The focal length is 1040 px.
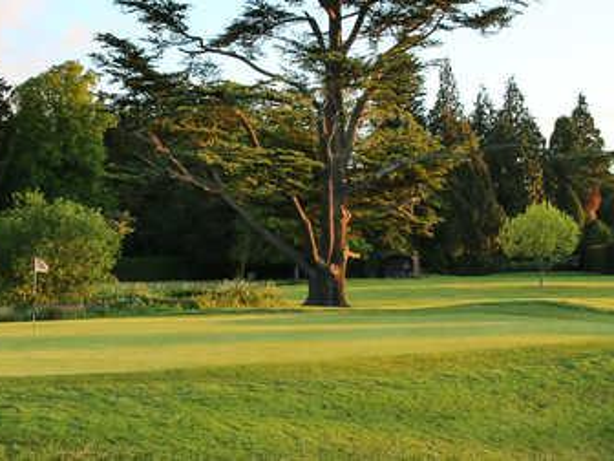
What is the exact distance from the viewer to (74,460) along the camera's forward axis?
8068 mm

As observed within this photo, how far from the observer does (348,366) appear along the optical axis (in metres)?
11.4

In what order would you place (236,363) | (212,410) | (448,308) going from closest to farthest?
(212,410), (236,363), (448,308)

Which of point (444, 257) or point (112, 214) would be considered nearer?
point (112, 214)

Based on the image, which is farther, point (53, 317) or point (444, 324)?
point (53, 317)

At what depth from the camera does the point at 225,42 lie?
3085 centimetres

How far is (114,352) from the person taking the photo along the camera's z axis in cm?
1295

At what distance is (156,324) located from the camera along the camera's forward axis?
61.5ft

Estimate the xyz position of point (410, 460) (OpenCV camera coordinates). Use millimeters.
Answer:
(858, 1905, 8652)

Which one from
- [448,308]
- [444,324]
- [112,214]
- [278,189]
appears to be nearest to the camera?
[444,324]

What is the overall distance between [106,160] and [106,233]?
110ft

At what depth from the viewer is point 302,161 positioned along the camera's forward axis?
30.4 meters

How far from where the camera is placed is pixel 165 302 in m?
29.8

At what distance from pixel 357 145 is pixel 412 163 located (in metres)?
2.17

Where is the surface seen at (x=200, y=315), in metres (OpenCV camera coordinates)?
(-2.43, 1.93, 23.73)

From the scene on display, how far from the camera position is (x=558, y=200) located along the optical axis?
78335 millimetres

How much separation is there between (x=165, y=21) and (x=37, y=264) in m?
14.2

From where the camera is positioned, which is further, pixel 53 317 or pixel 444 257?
pixel 444 257

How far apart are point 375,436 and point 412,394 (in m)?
1.45

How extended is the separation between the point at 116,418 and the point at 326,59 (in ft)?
65.6

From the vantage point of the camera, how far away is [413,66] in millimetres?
29347

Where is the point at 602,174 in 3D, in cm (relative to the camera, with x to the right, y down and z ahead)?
(854, -161, 3004)

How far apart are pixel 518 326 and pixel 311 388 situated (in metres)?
7.78
